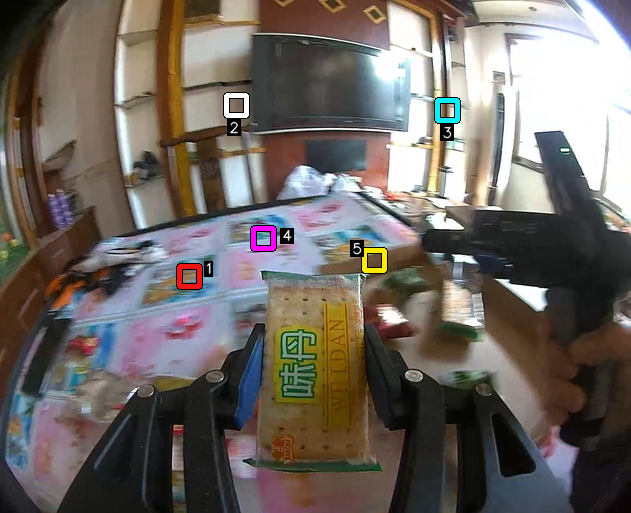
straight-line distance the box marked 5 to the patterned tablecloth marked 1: 28.6 cm
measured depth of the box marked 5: 32.5 cm
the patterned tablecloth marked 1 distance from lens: 35.6 cm
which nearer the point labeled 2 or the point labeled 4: The point labeled 4
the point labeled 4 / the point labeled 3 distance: 234.7 cm
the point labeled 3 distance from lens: 171.2 cm
